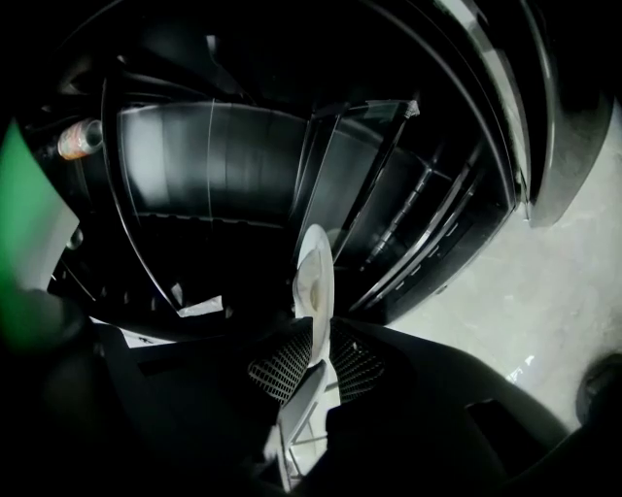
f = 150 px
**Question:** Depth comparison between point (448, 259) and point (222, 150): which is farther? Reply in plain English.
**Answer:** Point (222, 150) is further away.

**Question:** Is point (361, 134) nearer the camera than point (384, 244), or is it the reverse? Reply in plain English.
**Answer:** Point (361, 134) is in front.

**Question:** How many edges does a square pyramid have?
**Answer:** A square pyramid has eight edges.

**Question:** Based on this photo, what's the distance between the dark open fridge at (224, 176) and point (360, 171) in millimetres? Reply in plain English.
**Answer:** Looks like 289 millimetres.

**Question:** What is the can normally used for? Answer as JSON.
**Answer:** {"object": "can", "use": "holding a drink"}

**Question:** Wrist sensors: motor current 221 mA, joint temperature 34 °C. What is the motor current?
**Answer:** The motor current is 221 mA.

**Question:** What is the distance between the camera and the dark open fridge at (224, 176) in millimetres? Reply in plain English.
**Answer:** Estimated at 280 millimetres.

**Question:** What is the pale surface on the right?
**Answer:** The floor

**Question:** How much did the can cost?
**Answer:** I can't tell the can's price from the photo.

